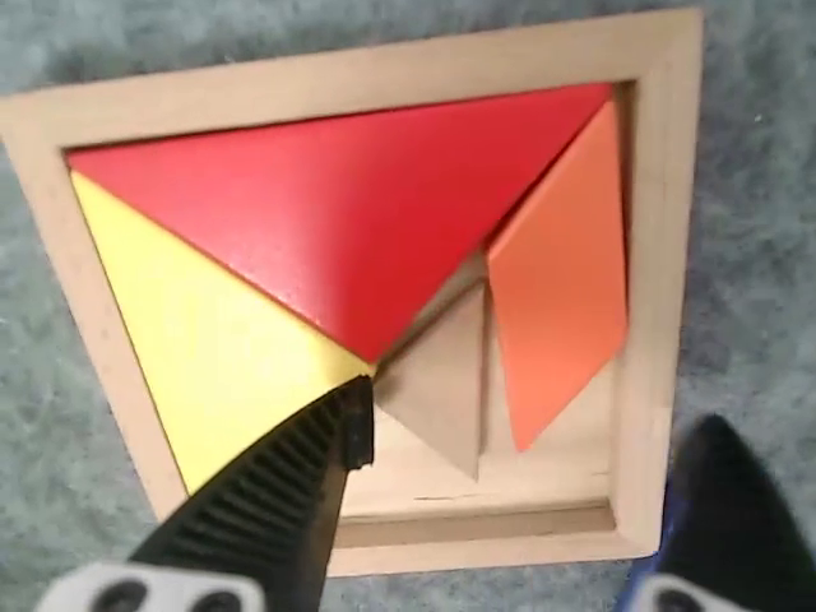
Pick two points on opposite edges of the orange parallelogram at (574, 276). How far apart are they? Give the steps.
Real size: about 2.7 cm
Endpoints: (490, 282), (626, 273)
Size in the image = sqrt((626 - 490)^2 + (282 - 273)^2) = 136 px
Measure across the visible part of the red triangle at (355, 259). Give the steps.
Real size: about 4.9 cm
Endpoints: (337, 117), (368, 360)
Size in the image = sqrt((368 - 337)^2 + (360 - 117)^2) = 245 px
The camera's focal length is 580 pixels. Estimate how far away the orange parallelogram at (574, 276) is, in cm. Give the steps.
Distance from the camera = focal length * real size / size in the image = 580 * 2.7 / 136 = 11.5 cm
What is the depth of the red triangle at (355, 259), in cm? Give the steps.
Distance from the camera = focal length * real size / size in the image = 580 * 4.9 / 245 = 11.6 cm
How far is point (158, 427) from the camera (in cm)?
13.8
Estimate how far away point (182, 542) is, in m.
0.082
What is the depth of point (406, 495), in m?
0.151
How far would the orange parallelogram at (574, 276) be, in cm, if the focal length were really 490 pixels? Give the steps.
Distance from the camera = focal length * real size / size in the image = 490 * 2.7 / 136 = 9.7 cm
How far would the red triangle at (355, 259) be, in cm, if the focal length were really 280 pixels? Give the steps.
Distance from the camera = focal length * real size / size in the image = 280 * 4.9 / 245 = 5.6 cm
